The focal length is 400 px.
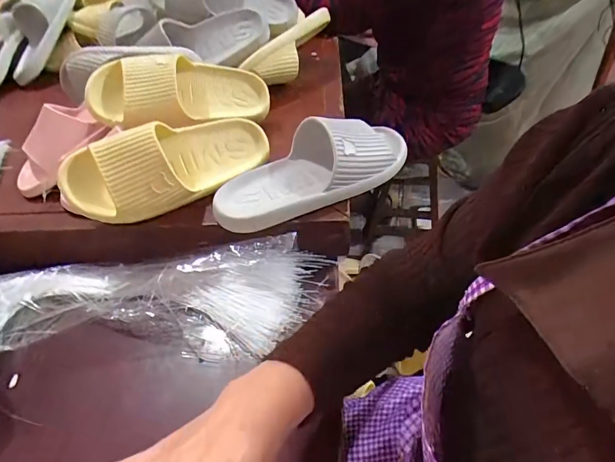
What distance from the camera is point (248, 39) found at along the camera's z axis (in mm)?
654

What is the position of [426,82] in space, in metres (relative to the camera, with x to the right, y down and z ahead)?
(0.286, -0.356, 0.947)

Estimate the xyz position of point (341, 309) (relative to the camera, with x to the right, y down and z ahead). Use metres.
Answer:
(0.033, 0.076, 0.379)

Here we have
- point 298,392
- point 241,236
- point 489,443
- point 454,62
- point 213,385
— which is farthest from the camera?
point 454,62

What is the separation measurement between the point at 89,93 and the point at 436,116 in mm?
797

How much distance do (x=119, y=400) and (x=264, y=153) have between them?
34.1 cm

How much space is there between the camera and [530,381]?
0.710 ft

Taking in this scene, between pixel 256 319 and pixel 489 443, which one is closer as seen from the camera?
pixel 489 443

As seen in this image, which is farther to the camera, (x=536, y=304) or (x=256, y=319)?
(x=256, y=319)

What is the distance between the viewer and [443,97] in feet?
3.319

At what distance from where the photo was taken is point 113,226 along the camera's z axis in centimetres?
48.0

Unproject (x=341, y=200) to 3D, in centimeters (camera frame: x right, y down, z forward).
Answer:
(4.2, -3.7, 48.9)

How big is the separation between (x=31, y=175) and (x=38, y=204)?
6.4cm

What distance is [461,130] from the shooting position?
1.135m

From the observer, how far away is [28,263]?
1.817 feet

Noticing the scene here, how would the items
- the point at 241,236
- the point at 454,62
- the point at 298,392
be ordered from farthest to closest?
1. the point at 454,62
2. the point at 241,236
3. the point at 298,392

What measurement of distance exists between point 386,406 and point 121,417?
32.3 cm

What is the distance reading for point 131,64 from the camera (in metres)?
0.528

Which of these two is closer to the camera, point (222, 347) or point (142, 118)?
point (222, 347)

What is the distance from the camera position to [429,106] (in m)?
1.018

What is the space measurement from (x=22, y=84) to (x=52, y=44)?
109 mm

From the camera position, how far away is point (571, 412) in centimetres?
19.4

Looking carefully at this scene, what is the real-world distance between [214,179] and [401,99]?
0.601 m
